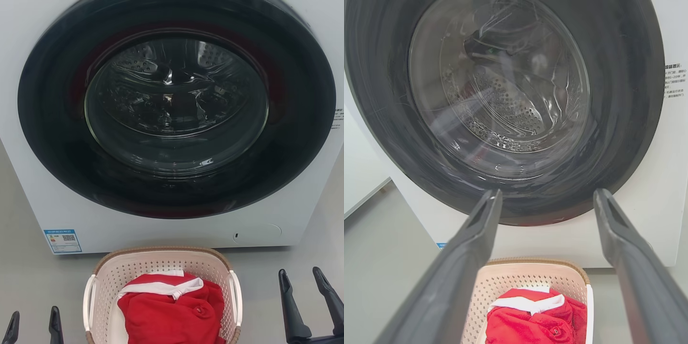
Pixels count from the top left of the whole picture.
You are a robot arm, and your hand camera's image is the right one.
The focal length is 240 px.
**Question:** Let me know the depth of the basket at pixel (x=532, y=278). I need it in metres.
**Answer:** About 0.489 m.

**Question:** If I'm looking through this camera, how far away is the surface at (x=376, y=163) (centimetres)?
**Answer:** Around 138.9 cm.

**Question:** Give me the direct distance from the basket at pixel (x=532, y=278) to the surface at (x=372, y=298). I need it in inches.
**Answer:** Straight line: 23.2 in.

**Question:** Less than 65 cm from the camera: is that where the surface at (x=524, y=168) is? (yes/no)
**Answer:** Yes.

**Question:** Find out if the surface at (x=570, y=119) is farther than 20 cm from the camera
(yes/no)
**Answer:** Yes.

